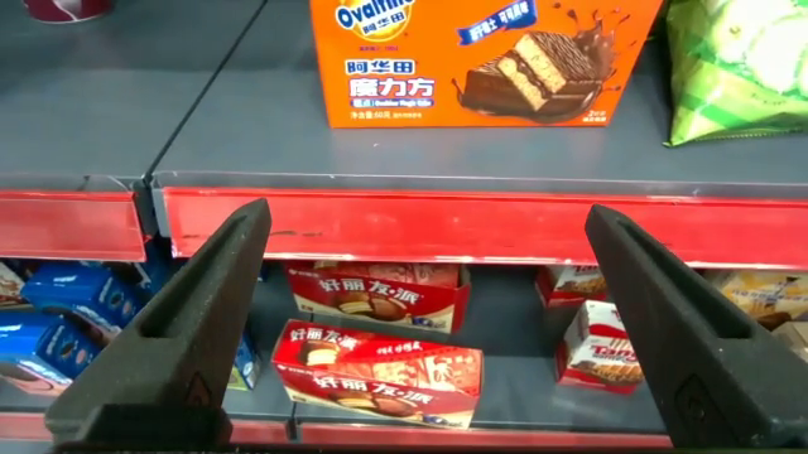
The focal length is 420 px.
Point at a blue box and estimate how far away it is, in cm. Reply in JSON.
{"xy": [48, 352], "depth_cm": 48.1}
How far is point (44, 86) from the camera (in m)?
0.302
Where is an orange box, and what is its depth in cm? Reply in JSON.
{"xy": [484, 62], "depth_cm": 23.2}
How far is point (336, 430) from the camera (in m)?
0.544
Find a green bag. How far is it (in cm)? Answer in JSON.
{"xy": [739, 38], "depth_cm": 23.2}
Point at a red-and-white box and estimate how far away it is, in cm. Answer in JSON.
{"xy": [349, 370], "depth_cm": 47.9}
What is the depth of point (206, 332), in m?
0.081
